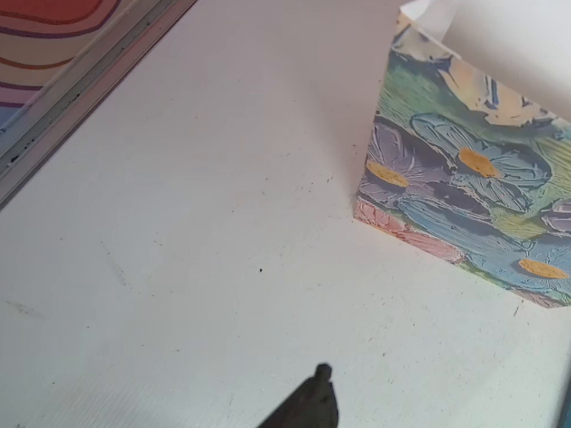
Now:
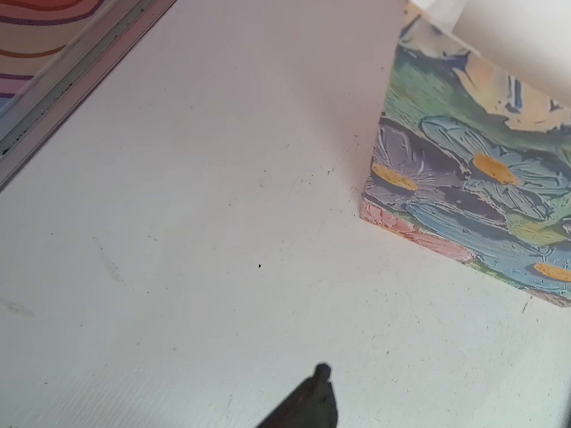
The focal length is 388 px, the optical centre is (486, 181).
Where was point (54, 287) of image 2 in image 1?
[60, 287]
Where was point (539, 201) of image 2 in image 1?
[519, 193]
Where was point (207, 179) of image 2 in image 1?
[209, 185]
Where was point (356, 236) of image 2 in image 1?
[352, 240]
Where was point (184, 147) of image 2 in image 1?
[188, 154]
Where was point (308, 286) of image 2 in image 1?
[305, 288]
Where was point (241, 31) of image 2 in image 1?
[244, 44]
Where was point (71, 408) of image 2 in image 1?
[74, 405]
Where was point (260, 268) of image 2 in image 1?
[259, 270]
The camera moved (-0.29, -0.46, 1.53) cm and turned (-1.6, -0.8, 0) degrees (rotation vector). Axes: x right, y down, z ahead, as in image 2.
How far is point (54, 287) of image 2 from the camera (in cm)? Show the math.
In image 1: (60, 287)
Lens distortion: small, but non-square pixels can throw off triangulation
Depth ≈ 25.5 cm
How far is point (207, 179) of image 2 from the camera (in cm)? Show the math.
In image 1: (209, 185)
Lens distortion: small
With the camera's turn undone = (209, 185) rotated by (1.6, 0.8, 0) degrees = (217, 174)
Disparity in x = 217 − 207 = 10 px
Pixels from centre = 217 − 486 = -269 px
Depth = (focal length × move right − pixels from centre × move ahead) / disparity = (388 × (-0.29) − (-269) × 1.53) / 10 = (-112.52 − (-411.57)) / 10 = 299.05 / 10 = 29.9 cm
